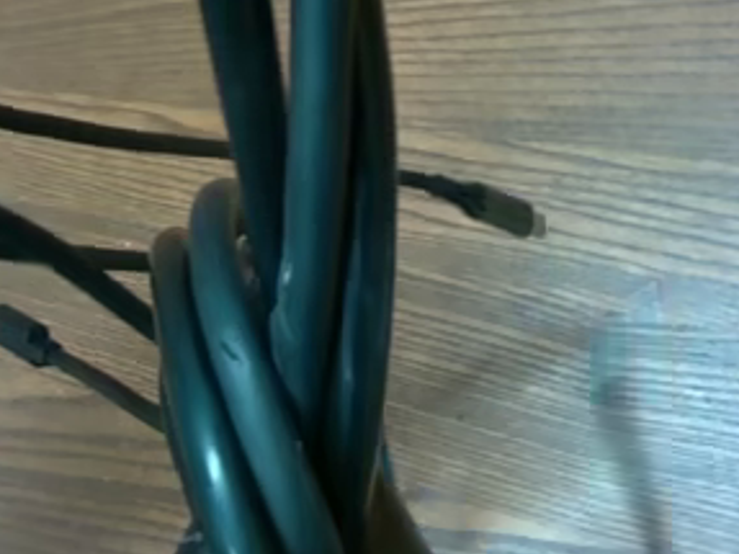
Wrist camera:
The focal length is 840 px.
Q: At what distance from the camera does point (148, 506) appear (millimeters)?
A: About 402 mm.
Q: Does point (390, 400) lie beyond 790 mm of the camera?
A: No
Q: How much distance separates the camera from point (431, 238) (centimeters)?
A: Estimated at 39.4 cm.
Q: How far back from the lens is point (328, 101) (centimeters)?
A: Around 6.7 cm.
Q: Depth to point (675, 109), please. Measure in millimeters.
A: It's about 374 mm away.
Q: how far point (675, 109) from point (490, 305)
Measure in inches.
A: About 4.8 in, straight-line.
